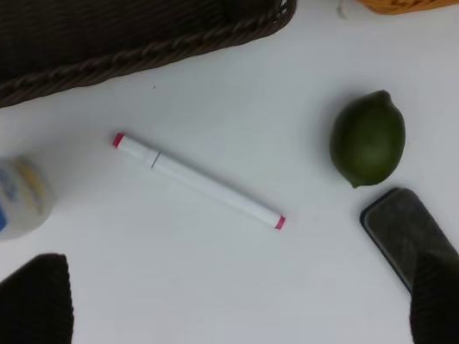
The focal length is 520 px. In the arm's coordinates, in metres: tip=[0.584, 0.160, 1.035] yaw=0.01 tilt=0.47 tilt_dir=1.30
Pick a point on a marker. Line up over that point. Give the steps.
Marker: pixel (154, 159)
Where the gripper would land: (180, 193)
Gap right in the picture ≈ -0.021 m
Gap up in the picture ≈ 0.029 m
Picture right, in the arm's axes = (cos(yaw), sin(yaw)) = (cos(0.01), sin(0.01)) = (1.000, 0.010)
Picture up, in the arm's axes = (-sin(yaw), cos(yaw)) = (-0.010, 1.000)
Move = gap right * picture right + gap up * picture up = -0.021 * (1.000, 0.010) + 0.029 * (-0.010, 1.000) = (-0.021, 0.029) m
New position = tip + move = (0.584, 0.160) + (-0.021, 0.029) = (0.563, 0.189) m
Length of the move = sqrt((-0.021)^2 + 0.029^2) = 0.036 m
Lined up already (within 0.02 m)? 0.036 >= 0.02, so no
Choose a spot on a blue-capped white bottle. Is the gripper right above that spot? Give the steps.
Blue-capped white bottle: pixel (2, 197)
Where the gripper would land: (180, 193)
Gap right in the picture ≈ -0.106 m
Gap up in the picture ≈ 0.007 m
Picture right, in the arm's axes = (cos(yaw), sin(yaw)) = (cos(0.01), sin(0.01)) = (1.000, 0.010)
Picture up, in the arm's axes = (-sin(yaw), cos(yaw)) = (-0.010, 1.000)
Move = gap right * picture right + gap up * picture up = -0.106 * (1.000, 0.010) + 0.007 * (-0.010, 1.000) = (-0.106, 0.006) m
New position = tip + move = (0.584, 0.160) + (-0.106, 0.006) = (0.478, 0.166) m
Length of the move = sqrt((-0.106)^2 + 0.006^2) = 0.106 m
Lined up (within 0.02 m)? 0.106 >= 0.02, so no
